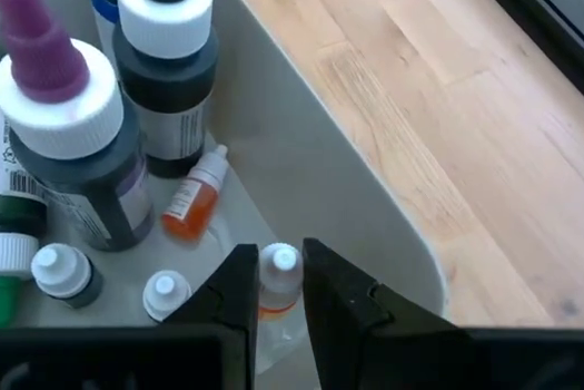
the orange bottle at 187,216 measured width (centimeters):
1.8
the orange bottle at 187,216 observed depth (centimeters):
15.5
point-to-point distance the small white-capped bottle at 66,273–the orange bottle at 187,216 (centimeters):
5.2
